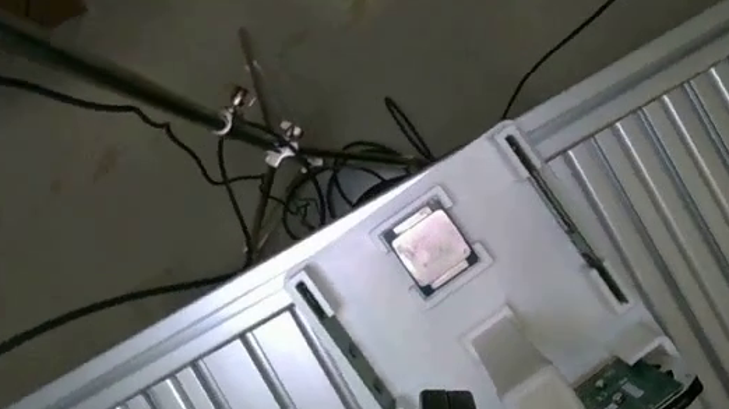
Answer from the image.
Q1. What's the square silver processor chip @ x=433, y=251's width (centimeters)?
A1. 4.2 centimetres

